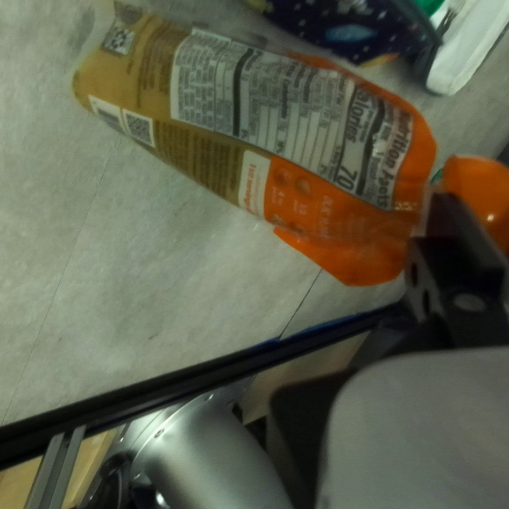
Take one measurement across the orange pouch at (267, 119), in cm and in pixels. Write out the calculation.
Actual span ≈ 5.4 cm
Opposite edges: (217, 194), (310, 56)
Span in the image = √((310 − 217)² + (194 − 56)²) = 166 px
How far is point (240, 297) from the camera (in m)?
0.493
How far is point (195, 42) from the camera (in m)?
0.190
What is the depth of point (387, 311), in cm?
80.5
